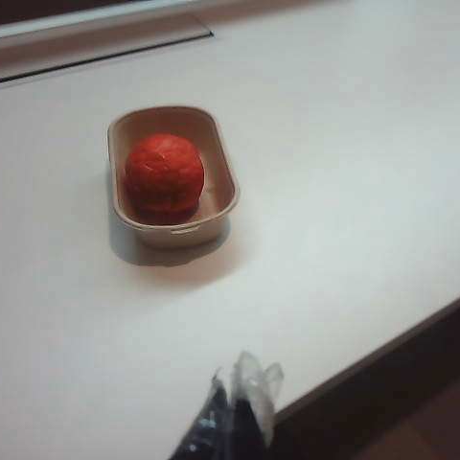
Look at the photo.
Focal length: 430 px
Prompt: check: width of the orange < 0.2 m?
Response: Yes.

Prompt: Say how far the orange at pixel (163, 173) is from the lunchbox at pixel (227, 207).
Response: 0.065 m.

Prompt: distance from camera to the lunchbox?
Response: 0.381 m.

